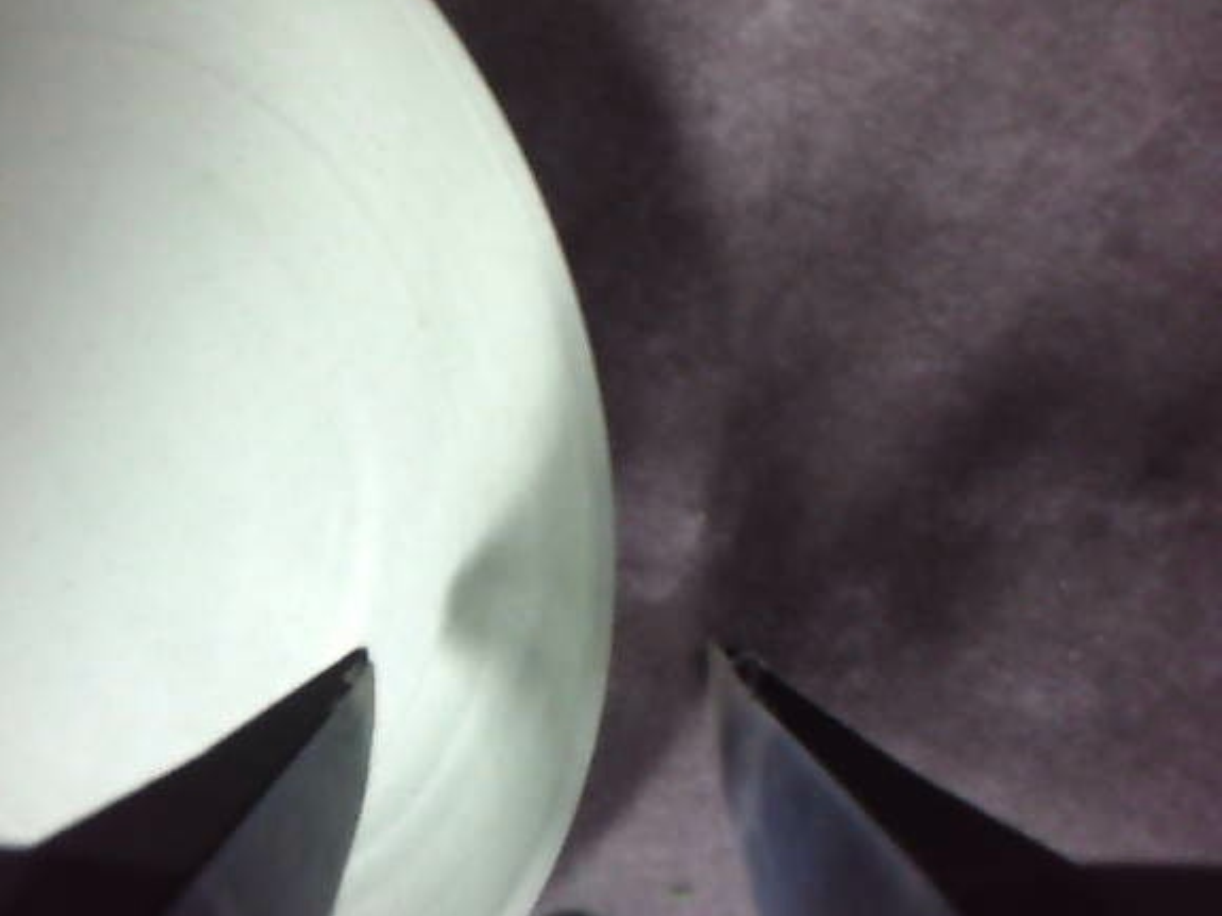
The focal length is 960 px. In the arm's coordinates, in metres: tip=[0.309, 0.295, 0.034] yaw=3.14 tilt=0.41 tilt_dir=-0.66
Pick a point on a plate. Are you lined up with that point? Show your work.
Plate: pixel (232, 396)
Spot straight below the gripper: (581, 701)
Gap right in the picture ≈ -0.060 m
Gap up in the picture ≈ 0.040 m
Picture right, in the arm's axes = (cos(yaw), sin(yaw)) = (cos(3.14), sin(3.14)) = (-1.000, 0.002)
Picture up, in the arm's axes = (-sin(yaw), cos(yaw)) = (-0.002, -1.000)
Move = gap right × picture right + gap up × picture up = -0.060 × (-1.000, 0.002) + 0.040 × (-0.002, -1.000) = (0.060, -0.040) m
New position = tip + move = (0.309, 0.295) + (0.060, -0.040) = (0.369, 0.255) m
Length of the move = √(0.060² + (-0.040)²) = 0.072 m
Lined up (within 0.02 m)? 0.072 ≥ 0.02, so no
